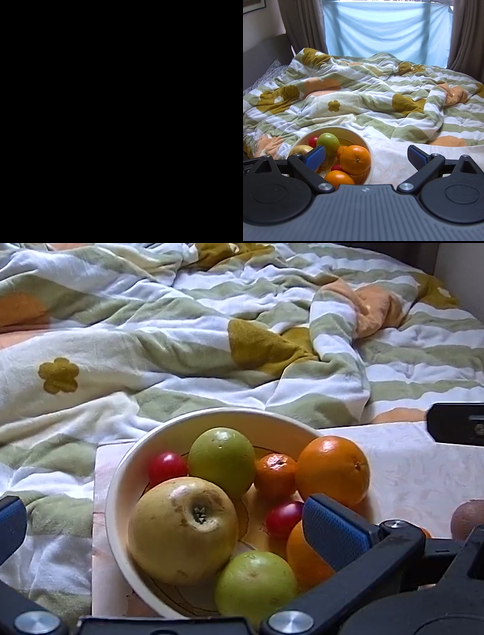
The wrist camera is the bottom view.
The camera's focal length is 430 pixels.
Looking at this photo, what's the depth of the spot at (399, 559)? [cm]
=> 8.7 cm.
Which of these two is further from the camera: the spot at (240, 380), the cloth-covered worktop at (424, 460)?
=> The spot at (240, 380).
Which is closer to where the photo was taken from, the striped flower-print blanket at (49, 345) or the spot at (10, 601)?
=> The spot at (10, 601).
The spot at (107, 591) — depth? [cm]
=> 25.6 cm.
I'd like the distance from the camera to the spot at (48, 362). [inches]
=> 24.1 in.
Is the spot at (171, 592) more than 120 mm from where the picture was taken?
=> Yes.
